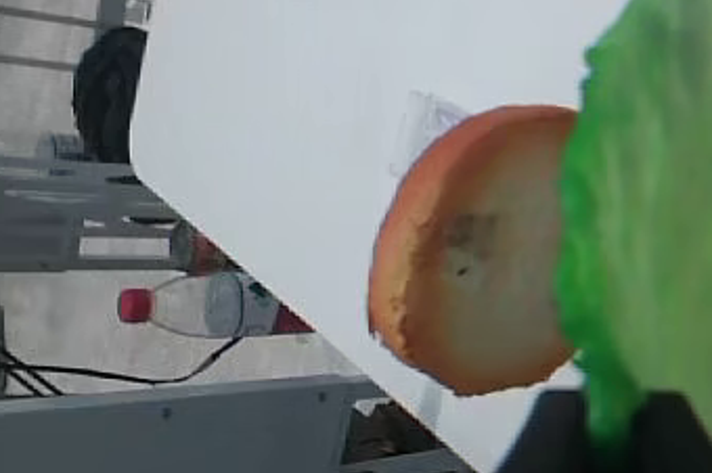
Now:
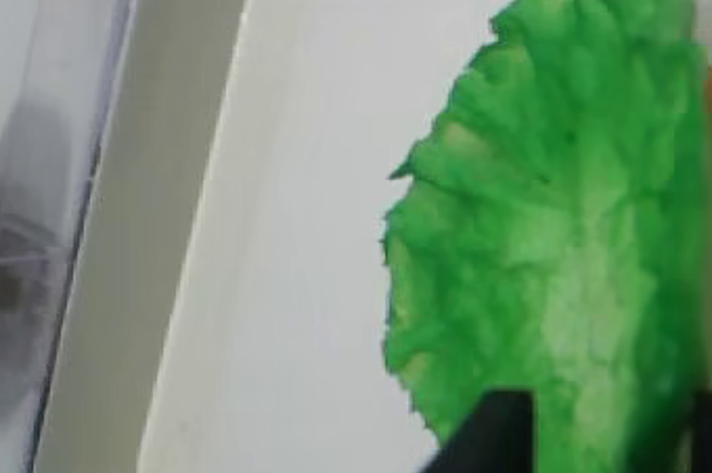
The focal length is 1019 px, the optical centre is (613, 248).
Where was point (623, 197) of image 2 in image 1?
out of view
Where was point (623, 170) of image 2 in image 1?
out of view
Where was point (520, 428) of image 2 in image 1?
on the gripper
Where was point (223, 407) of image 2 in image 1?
out of view
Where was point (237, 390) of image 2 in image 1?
out of view
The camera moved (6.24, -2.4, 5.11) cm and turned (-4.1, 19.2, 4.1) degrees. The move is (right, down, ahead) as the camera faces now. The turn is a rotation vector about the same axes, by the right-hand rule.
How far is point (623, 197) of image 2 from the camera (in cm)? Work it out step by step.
In image 1: out of view, so can't triangulate
Estimated depth ≈ 12.2 cm
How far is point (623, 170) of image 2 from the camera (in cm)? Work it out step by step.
In image 1: out of view, so can't triangulate
Estimated depth ≈ 12.3 cm
